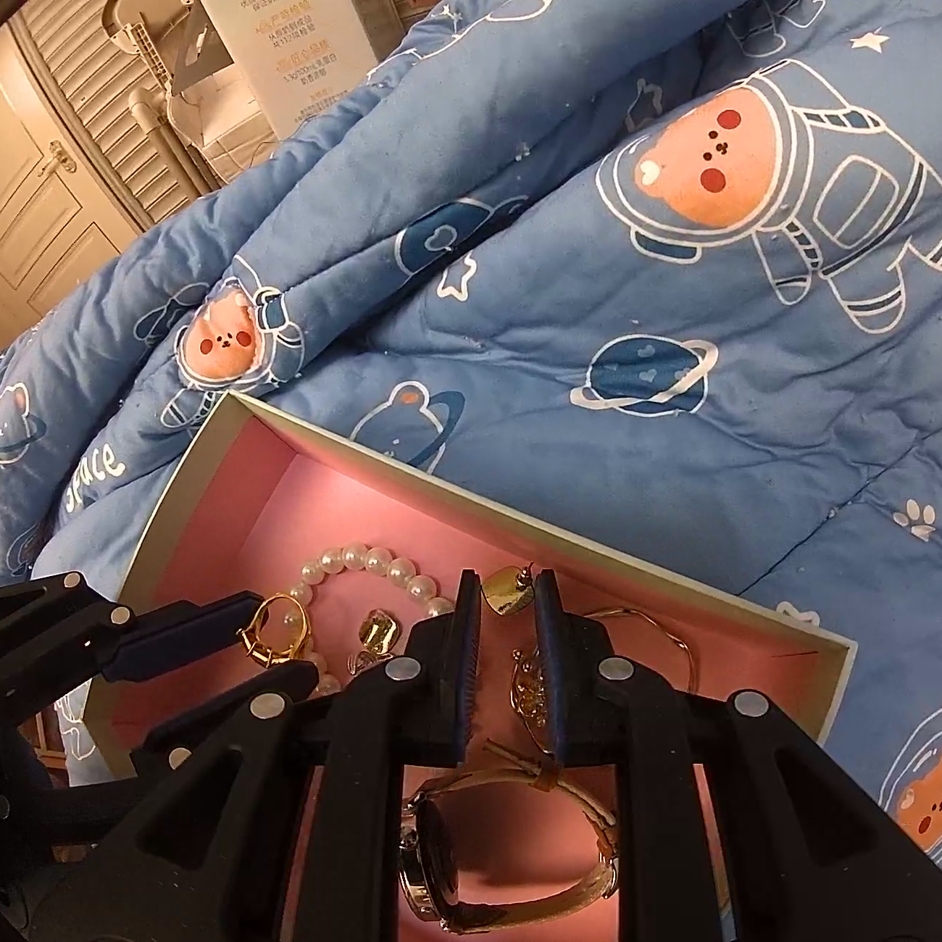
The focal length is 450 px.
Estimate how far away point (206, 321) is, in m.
0.163
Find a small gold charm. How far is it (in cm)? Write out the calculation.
Pixel: (507, 590)
Edge pixels: (500, 569), (520, 609)
Size in the image = √((520 - 500)² + (609 - 569)²) = 45 px
Actual size ≈ 1.4 cm
Distance from the camera = focal length · actual size / size in the image = 450 · 1.4 / 45 = 14.0 cm
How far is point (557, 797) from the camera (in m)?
0.107
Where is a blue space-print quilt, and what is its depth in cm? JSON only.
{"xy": [721, 289], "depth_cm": 11.7}
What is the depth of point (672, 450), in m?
0.145
